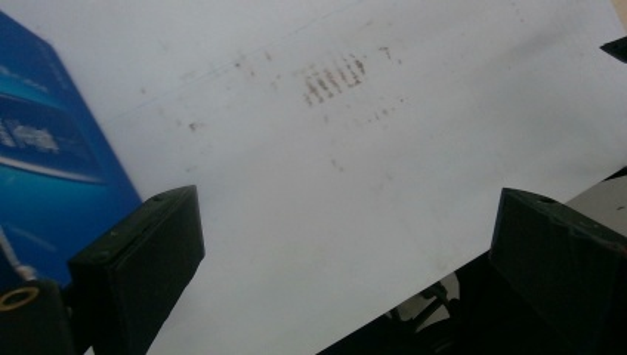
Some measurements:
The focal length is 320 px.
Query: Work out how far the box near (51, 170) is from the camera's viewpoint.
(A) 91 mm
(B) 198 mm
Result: B
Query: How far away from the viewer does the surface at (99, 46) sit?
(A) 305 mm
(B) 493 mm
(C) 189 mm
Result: A
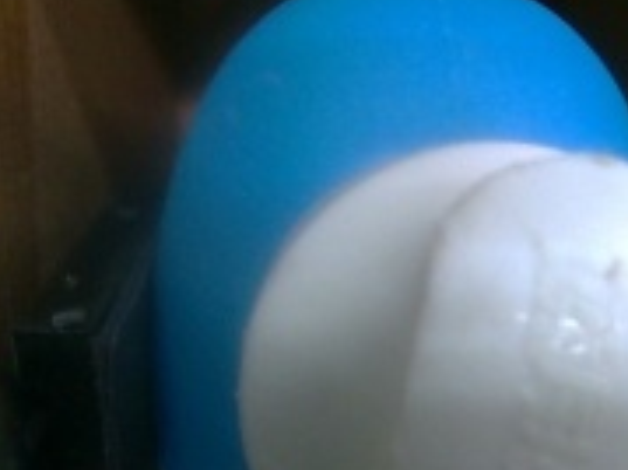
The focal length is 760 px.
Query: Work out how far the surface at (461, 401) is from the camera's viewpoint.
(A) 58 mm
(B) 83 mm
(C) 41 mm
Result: A
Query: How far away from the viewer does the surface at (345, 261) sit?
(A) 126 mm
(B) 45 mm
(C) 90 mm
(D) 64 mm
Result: D
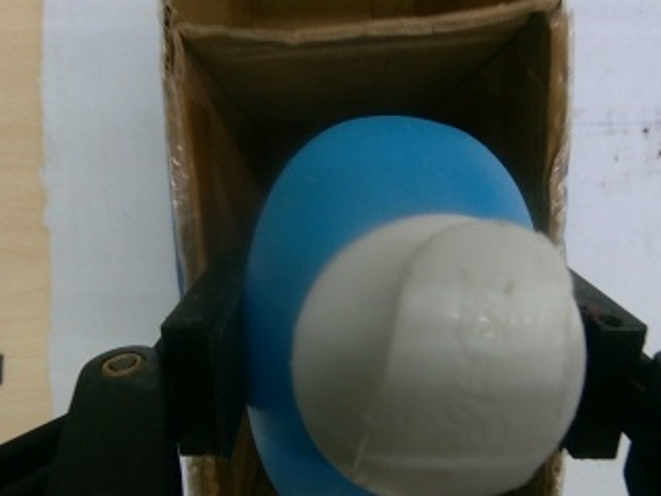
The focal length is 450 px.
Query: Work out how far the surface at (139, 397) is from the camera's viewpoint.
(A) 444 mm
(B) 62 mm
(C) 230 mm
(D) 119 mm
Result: B
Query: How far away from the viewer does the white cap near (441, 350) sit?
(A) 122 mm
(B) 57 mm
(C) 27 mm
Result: B
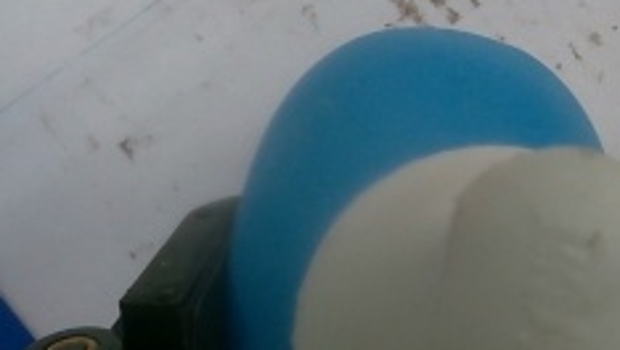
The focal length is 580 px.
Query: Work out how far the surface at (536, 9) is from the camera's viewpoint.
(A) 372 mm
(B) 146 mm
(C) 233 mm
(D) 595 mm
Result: C
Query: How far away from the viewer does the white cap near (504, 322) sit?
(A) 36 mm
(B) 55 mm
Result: B
